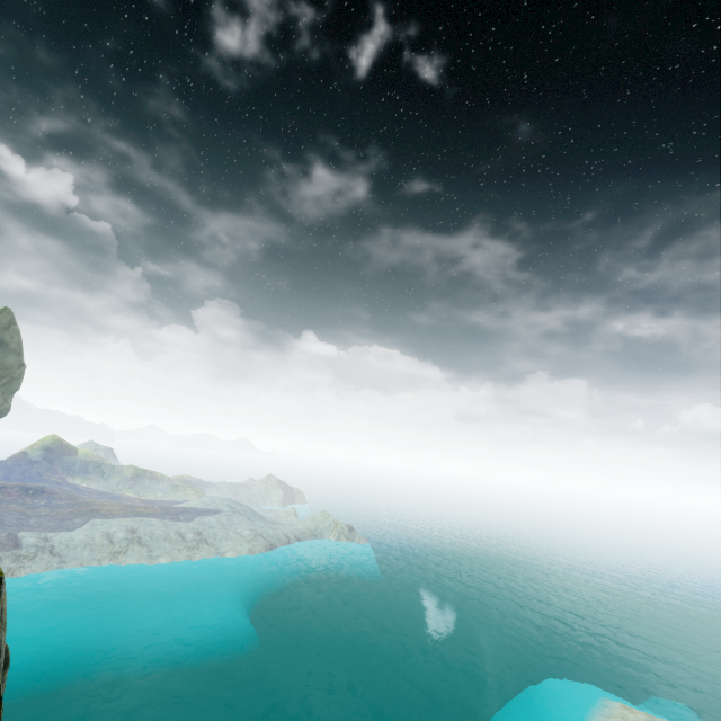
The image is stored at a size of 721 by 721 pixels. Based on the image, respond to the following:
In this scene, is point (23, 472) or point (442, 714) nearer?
point (442, 714)

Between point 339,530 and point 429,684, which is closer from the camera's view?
point 429,684

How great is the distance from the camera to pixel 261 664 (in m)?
32.6

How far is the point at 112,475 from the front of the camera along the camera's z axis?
2527 inches

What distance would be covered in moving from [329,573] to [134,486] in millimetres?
38105

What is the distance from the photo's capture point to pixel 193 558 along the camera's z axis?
4178 centimetres

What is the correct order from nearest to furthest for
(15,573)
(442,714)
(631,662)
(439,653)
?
1. (15,573)
2. (442,714)
3. (439,653)
4. (631,662)

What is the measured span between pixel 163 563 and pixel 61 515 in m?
13.9

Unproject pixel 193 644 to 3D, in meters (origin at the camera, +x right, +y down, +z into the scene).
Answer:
(-14.05, 23.88, 30.27)

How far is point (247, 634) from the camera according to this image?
33.4 meters

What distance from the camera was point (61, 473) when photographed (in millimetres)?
58844

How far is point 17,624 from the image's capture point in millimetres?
26812

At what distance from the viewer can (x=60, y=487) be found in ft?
168

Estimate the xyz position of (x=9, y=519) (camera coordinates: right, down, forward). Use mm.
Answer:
(-35956, 16333, 36938)

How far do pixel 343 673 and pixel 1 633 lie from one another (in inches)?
1785

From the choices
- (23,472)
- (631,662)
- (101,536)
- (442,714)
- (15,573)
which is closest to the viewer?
(15,573)

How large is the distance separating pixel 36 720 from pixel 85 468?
47.3 m

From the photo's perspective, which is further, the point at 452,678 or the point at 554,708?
the point at 452,678

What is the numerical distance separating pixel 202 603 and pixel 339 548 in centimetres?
2820

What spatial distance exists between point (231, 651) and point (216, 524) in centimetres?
2054

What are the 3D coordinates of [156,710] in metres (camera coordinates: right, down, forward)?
(-15.38, 26.30, 27.11)

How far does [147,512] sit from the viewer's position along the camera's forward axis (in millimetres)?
47969

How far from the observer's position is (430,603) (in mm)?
64688
